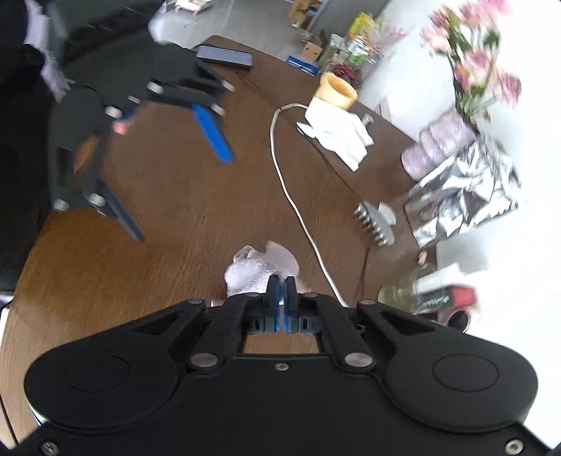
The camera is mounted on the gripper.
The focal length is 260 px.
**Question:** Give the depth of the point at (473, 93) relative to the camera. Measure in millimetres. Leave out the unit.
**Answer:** 410

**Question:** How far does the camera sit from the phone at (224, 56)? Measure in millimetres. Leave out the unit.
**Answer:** 551

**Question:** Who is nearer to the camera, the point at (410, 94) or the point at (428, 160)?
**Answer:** point at (428, 160)

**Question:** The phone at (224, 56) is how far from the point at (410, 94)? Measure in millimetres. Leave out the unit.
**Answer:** 871

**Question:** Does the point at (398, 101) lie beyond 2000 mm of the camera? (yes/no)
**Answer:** no

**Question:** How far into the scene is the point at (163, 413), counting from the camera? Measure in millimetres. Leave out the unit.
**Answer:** 38

